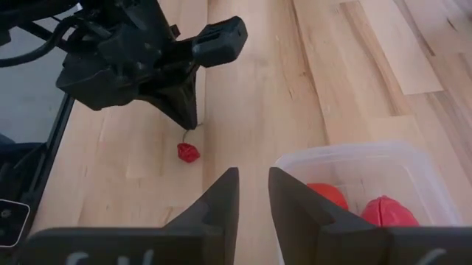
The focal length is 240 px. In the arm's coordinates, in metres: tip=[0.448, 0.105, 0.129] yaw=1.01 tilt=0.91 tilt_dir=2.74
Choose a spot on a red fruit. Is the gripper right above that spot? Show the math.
Red fruit: pixel (333, 193)
Going straight down, the gripper lands at: (274, 225)
Error right in the picture ≈ 0.052 m
Error up in the picture ≈ 0.019 m
Picture right, in the arm's axes = (cos(yaw), sin(yaw)) = (cos(1.01), sin(1.01)) = (0.532, 0.847)
Picture up, in the arm's axes = (-sin(yaw), cos(yaw)) = (-0.847, 0.532)
Move = error right × picture right + error up × picture up = 0.052 × (0.532, 0.847) + 0.019 × (-0.847, 0.532) = (0.012, 0.054) m
Goal = tip + move = (0.448, 0.105) + (0.012, 0.054) = (0.460, 0.159) m
Length of the move = √(0.012² + 0.054²) = 0.055 m
Lined up (within 0.02 m)? 0.055 ≥ 0.02, so no
